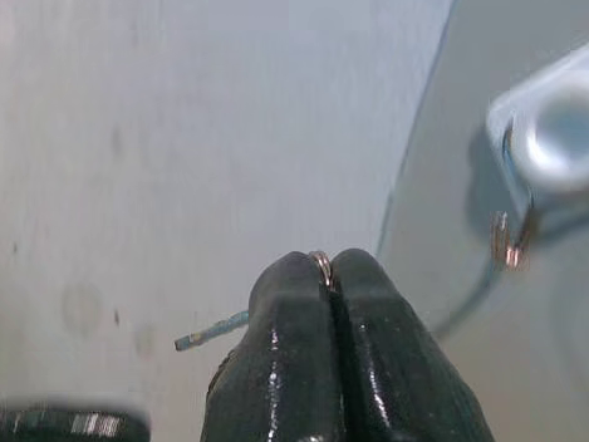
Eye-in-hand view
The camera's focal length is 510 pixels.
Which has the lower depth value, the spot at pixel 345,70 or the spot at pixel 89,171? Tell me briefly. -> The closer one is the spot at pixel 345,70.
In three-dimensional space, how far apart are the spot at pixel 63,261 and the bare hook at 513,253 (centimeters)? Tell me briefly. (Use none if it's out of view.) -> Somewhere around 36 cm.
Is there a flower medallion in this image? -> Nope.
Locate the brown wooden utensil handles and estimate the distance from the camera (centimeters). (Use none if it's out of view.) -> none
